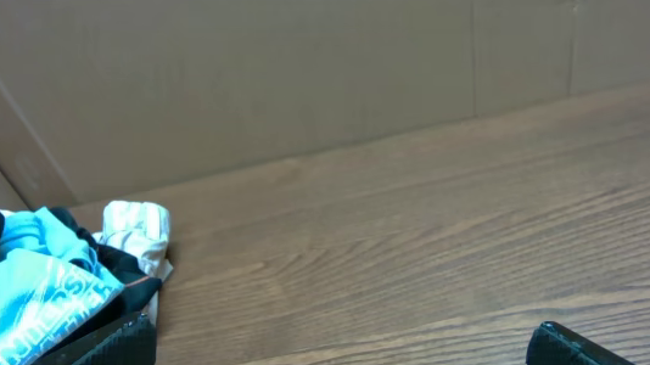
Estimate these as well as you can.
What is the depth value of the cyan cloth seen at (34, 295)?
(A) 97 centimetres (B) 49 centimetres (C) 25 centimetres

(C)

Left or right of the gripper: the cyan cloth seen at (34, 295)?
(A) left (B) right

(A)

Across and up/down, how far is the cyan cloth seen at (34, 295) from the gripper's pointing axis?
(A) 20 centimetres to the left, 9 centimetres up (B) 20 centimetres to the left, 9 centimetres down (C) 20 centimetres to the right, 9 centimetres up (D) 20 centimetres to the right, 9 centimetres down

(B)

